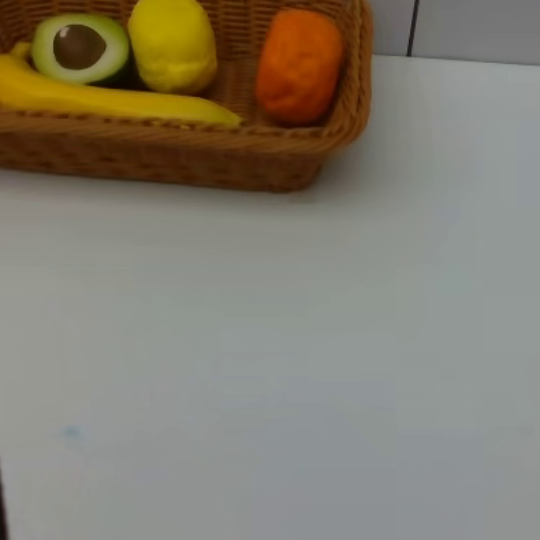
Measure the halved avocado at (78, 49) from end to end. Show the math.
Real size ~ 6.8 cm
Opposite edges: (32, 49), (129, 49)
Size in pixels = 129 - 32 = 97 px
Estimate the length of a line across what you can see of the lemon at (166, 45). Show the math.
Real size ~ 5.4 cm
Opposite edges: (134, 53), (212, 34)
Size in pixels = sqrt((212 - 134)**2 + (53 - 34)**2) = 80 px
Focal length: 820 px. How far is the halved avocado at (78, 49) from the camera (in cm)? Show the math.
Depth = focal length * real size / size in pixels = 820 * 6.8 / 97 = 57.5 cm
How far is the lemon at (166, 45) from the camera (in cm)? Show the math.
Depth = focal length * real size / size in pixels = 820 * 5.4 / 80 = 55.4 cm
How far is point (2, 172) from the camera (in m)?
0.562
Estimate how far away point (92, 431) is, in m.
0.428
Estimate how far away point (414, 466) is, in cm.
42.1
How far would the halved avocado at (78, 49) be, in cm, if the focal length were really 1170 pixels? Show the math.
Depth = focal length * real size / size in pixels = 1170 * 6.8 / 97 = 82.0 cm
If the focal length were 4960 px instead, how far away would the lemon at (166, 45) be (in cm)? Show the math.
Depth = focal length * real size / size in pixels = 4960 * 5.4 / 80 = 334.8 cm
